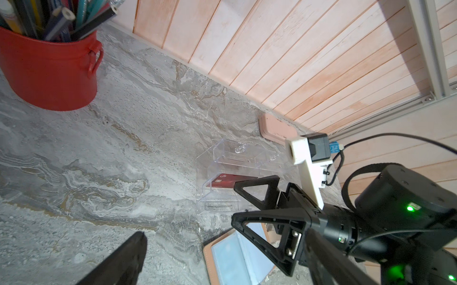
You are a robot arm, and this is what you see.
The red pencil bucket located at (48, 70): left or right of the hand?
left
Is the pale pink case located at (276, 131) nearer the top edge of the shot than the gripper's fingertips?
yes
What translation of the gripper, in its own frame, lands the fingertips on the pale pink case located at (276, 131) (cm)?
right 15.8, down 9.2, forward 38.3
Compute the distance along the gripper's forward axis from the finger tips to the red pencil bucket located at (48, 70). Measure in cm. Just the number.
12.2
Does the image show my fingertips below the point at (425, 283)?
no
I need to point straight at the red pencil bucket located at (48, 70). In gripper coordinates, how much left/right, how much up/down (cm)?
left 18.6, up 7.9
